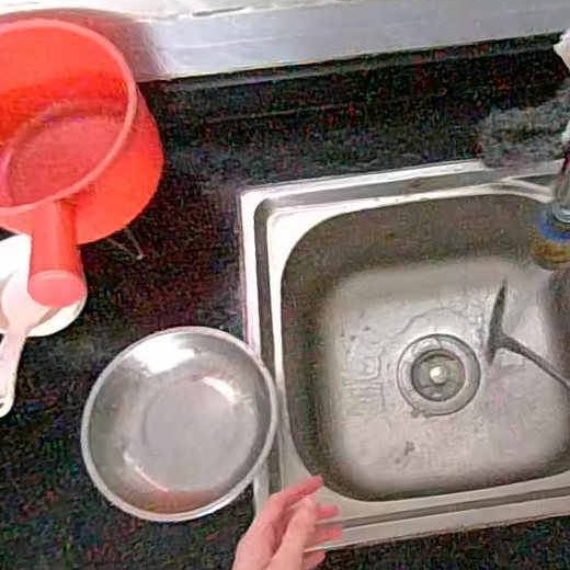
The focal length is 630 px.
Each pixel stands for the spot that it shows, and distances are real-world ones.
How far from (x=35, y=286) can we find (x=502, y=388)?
55.1cm

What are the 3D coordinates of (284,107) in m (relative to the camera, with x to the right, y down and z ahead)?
(0.009, -0.201, 0.752)

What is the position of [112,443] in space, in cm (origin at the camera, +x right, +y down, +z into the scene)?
(-15.8, 15.6, 66.0)

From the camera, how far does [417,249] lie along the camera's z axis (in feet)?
2.812

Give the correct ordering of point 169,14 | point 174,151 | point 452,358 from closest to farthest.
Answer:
point 169,14 < point 174,151 < point 452,358

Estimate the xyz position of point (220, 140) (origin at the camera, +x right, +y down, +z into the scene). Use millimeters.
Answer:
(-61, -160, 752)

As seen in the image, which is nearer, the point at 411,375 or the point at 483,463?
the point at 483,463

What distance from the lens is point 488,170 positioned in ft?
2.322

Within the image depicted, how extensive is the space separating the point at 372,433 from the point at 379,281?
8.26 inches

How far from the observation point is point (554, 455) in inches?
28.27

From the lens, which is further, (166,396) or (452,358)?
(452,358)

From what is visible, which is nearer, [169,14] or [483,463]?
[169,14]

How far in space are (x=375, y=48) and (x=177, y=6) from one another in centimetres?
20.9

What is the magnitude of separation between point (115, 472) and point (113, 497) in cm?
2.8

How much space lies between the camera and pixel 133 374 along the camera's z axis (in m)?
0.680

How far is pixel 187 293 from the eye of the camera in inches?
30.38

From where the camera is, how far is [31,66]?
0.701m

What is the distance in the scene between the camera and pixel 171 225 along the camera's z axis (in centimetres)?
75.8

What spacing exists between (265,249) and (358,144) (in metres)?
0.167

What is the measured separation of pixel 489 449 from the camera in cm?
76.3

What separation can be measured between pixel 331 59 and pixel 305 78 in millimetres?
37

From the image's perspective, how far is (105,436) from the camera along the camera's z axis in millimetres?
660

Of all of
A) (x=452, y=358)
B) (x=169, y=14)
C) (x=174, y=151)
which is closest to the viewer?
(x=169, y=14)
